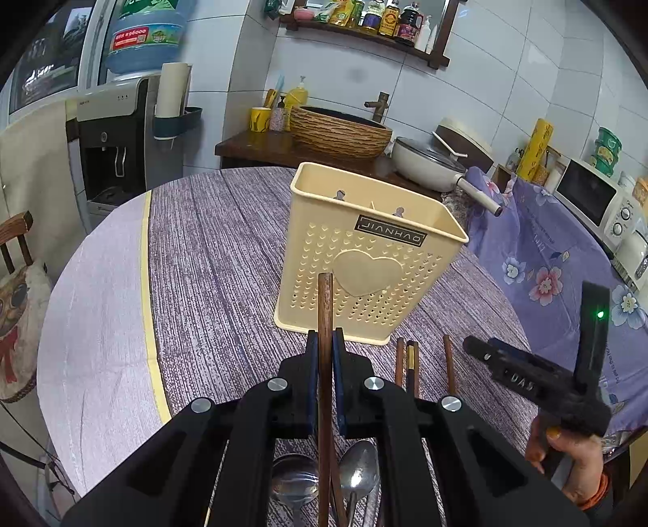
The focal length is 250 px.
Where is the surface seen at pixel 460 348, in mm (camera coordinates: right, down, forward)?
(182, 102, 288)

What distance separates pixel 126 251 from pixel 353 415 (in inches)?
13.82

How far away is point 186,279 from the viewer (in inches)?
10.45

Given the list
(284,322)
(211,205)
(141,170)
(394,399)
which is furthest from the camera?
(141,170)

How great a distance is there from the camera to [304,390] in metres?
0.074

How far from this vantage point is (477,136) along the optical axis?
0.815 metres

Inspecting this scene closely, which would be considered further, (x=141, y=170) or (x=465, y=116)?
(x=465, y=116)

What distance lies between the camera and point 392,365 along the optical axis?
0.250 m

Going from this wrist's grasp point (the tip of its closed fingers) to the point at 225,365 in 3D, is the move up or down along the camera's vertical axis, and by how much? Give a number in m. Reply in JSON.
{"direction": "down", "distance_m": 0.051}

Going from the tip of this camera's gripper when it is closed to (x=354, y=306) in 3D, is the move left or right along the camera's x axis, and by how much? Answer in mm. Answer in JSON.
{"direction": "right", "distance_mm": 27}

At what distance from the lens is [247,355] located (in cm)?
21.9

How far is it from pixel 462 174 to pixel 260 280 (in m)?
0.762

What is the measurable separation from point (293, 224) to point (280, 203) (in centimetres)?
29.8

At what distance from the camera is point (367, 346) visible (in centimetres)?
26.3

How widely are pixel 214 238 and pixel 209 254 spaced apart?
0.034 meters

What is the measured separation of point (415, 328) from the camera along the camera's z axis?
0.298 m

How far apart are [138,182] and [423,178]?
90.5 centimetres

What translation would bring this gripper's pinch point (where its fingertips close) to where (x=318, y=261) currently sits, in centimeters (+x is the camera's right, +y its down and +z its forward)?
(-0.4, -4.3, 6.0)

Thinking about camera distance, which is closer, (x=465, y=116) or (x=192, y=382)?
(x=192, y=382)

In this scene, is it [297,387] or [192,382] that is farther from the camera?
[192,382]

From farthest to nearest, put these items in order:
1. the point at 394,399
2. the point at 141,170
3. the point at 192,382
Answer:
the point at 141,170
the point at 192,382
the point at 394,399

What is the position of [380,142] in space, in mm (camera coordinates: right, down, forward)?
(190, -440, 745)

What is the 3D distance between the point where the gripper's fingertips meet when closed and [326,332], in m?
0.019

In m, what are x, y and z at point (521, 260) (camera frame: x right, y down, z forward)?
(0.835, -0.052, 0.811)

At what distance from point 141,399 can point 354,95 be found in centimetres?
122.6

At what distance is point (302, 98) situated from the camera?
894mm

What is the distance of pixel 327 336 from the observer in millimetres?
111
